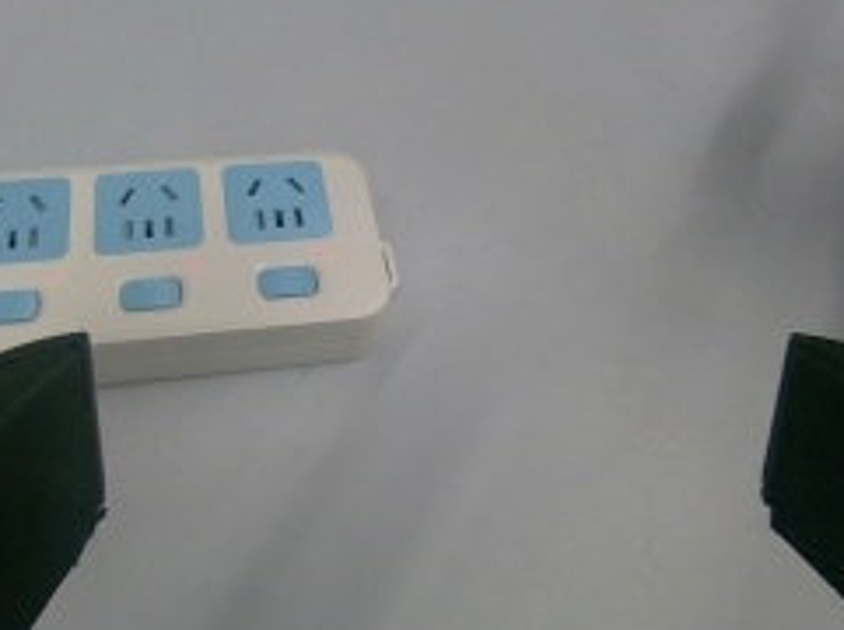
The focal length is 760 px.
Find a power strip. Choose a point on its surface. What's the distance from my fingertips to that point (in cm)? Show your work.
Where the fingertips would meet: pixel (429, 366), depth ≈ 11.4 cm
Power strip: pixel (211, 264), depth ≈ 24.2 cm
Ahead = object depth - fingertip depth = 24.2 - 11.4 = 12.8 cm
Right of the fingertips ≈ -5.8 cm
Down from the fingertips ≈ -2.4 cm
Total distance = sqrt(ahead^2 + right^2 + down^2) = sqrt(12.8^2 + (-5.8)^2 + (-2.4)^2) = 14.3 cm
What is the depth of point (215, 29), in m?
0.34
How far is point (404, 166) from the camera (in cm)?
31.3
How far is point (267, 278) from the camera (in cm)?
24.1
